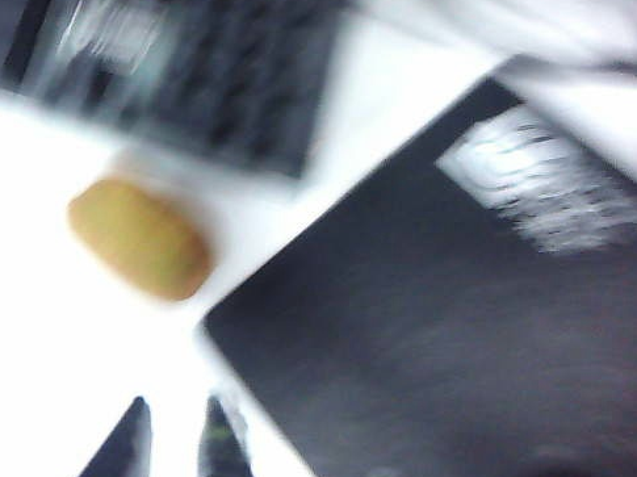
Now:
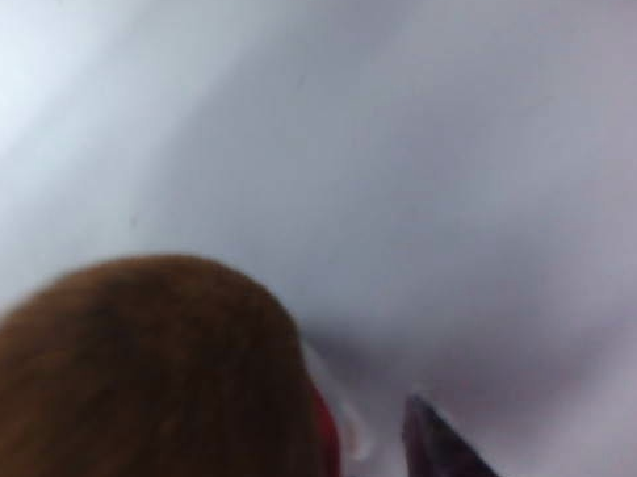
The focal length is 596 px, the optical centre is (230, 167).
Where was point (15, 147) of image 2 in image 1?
out of view
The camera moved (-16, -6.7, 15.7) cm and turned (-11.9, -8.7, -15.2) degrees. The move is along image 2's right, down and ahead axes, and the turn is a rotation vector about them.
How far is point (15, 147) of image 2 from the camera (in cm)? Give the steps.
Same point in image 1: out of view, so can't triangulate
Depth: about 18.9 cm
